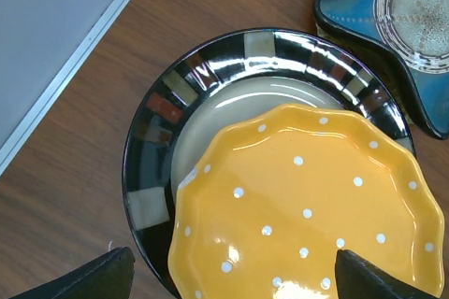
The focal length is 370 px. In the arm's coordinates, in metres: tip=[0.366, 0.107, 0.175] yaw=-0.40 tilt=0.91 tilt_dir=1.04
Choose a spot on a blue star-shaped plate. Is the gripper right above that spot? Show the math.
Blue star-shaped plate: pixel (448, 30)
Spot straight below the gripper: (213, 240)
Offset right in the picture ~ 0.202 m
Offset up in the picture ~ 0.180 m
Picture right, in the arm's axes = (cos(yaw), sin(yaw)) = (cos(-0.40), sin(-0.40)) = (0.921, -0.389)
Picture up, in the arm's axes = (-sin(yaw), cos(yaw)) = (0.389, 0.921)
Move = offset right * picture right + offset up * picture up = 0.202 * (0.921, -0.389) + 0.180 * (0.389, 0.921) = (0.256, 0.087) m
New position = tip + move = (0.366, 0.107) + (0.256, 0.087) = (0.622, 0.194) m
Length of the move = sqrt(0.256**2 + 0.087**2) = 0.270 m
Lined up (within 0.02 m)? 0.270 >= 0.02, so no
